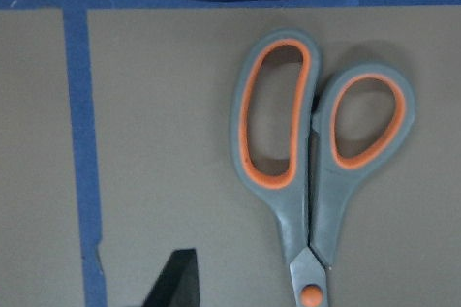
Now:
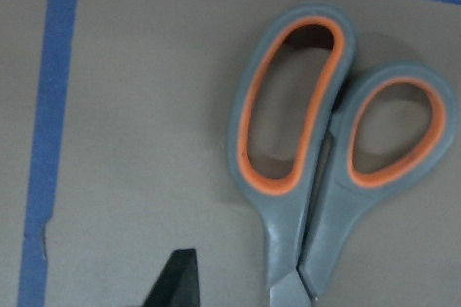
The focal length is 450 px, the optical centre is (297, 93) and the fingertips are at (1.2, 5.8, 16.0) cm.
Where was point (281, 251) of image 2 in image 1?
[292, 233]
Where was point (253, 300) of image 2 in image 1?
[277, 278]
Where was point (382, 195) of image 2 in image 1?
[366, 172]
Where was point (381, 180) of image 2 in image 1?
[363, 161]
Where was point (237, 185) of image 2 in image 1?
[246, 186]
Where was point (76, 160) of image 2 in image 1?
[113, 189]
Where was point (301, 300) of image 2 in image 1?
[317, 271]
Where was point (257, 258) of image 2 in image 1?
[274, 242]
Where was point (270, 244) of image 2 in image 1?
[282, 229]
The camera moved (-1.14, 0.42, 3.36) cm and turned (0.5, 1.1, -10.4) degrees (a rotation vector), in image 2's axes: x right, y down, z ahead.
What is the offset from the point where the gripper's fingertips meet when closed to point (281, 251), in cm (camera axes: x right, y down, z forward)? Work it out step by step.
Match in image 1: (292, 233)
Lens distortion: small
Without the rotation = (292, 233) rotated by (-0.5, -1.1, 10.4) degrees = (258, 233)
Parallax in x = 258 - 281 = -23 px
Pixels from centre = 258 - 297 = -39 px
Depth = (focal length * move right - pixels from centre * move ahead) / parallax = (450 * (-1.14) - (-39) * 3.36) / (-23) = (-513 - (-131.04)) / (-23) = -381.96 / (-23) = 16.6 cm
Right of the camera = (x - centre x) * depth / focal length = (281 - 297) * 16.6 / 450 = -0.6 cm
Down from the camera = (y - centre y) * depth / focal length = (251 - 93) * 16.6 / 450 = 5.8 cm
Offset = (right, down, depth) - fingertips = (-0.6, 5.8, 16.6) - (1.2, 5.8, 16.0) = (-1.8, 0.0, 0.6) cm
Is that point where the fingertips would close? maybe
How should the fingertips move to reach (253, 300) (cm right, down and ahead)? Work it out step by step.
Match in image 1: (277, 278)
Lens distortion: small
Without the rotation = (277, 278) rotated by (-0.5, -1.1, 10.4) degrees = (235, 275)
Parallax in y = 275 - 300 = -25 px
Pixels from centre = 275 - 93 = 182 px
Depth = (focal length * move down - pixels from centre * move ahead) / parallax = (450 * 0.42 - 182 * 3.36) / (-25) = (189 - 611.52) / (-25) = -422.52 / (-25) = 16.9 cm
Right of the camera = (x - centre x) * depth / focal length = (253 - 297) * 16.9 / 450 = -1.7 cm
Down from the camera = (y - centre y) * depth / focal length = (300 - 93) * 16.9 / 450 = 7.8 cm
Offset = (right, down, depth) - fingertips = (-1.7, 7.8, 16.9) - (1.2, 5.8, 16.0) = (-2.9, 2.0, 0.9) cm
Is that point where the fingertips would close? no
